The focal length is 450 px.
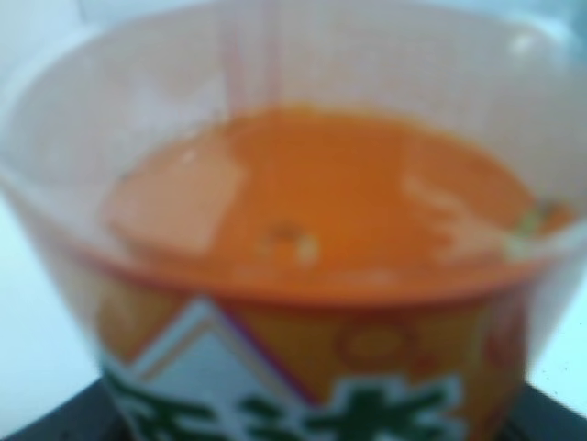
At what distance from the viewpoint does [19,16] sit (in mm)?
529

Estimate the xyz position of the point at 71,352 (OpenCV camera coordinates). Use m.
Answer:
(-0.095, 0.062, 0.194)

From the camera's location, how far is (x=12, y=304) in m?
0.215

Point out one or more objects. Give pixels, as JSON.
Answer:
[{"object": "label", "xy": [311, 386]}]

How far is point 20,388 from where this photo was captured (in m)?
0.184

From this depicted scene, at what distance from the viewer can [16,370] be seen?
0.624ft

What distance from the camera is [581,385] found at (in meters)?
0.172

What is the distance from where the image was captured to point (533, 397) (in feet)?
0.254

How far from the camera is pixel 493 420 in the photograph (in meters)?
0.073

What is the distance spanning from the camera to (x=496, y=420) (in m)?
0.072

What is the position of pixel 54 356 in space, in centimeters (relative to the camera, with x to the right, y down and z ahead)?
(-10.1, 6.4, 19.3)
